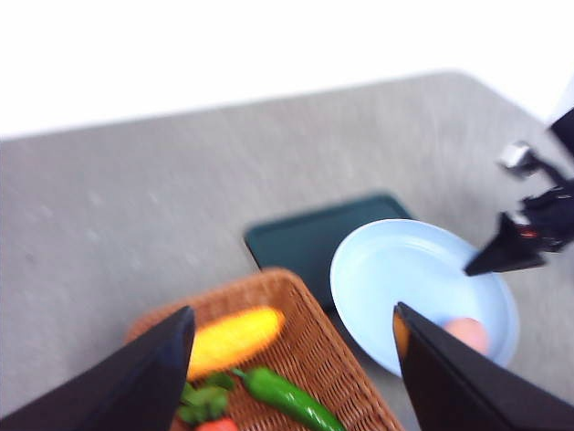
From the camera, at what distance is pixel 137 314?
501 millimetres

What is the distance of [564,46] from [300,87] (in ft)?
2.833

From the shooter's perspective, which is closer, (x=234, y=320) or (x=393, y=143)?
(x=234, y=320)

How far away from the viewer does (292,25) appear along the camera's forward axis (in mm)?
811

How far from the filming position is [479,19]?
1.048 meters

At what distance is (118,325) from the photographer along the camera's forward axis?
1.601ft

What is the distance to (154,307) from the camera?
50.9cm

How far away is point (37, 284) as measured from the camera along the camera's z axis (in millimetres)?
517

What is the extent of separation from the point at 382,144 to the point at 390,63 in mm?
296

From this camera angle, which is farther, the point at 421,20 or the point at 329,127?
the point at 421,20

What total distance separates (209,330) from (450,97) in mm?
861

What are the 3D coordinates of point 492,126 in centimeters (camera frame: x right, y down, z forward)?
(46.7, -20.3, 93.3)

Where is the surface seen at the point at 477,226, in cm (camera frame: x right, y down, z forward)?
(31.7, 1.9, 68.1)

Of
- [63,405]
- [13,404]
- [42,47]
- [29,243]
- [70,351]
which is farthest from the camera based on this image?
[42,47]

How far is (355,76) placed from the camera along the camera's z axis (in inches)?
38.55

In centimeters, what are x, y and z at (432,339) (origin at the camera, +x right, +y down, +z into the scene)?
(3.5, 3.0, 10.0)

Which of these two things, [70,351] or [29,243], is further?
[29,243]

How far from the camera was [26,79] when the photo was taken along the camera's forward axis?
0.667m

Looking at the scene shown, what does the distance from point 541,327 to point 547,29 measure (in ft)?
3.221

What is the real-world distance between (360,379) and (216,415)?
0.456ft

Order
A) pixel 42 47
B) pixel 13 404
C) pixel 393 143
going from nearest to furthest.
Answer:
pixel 13 404 → pixel 42 47 → pixel 393 143

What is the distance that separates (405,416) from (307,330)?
0.452 feet

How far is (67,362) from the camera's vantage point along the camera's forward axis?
17.76 inches
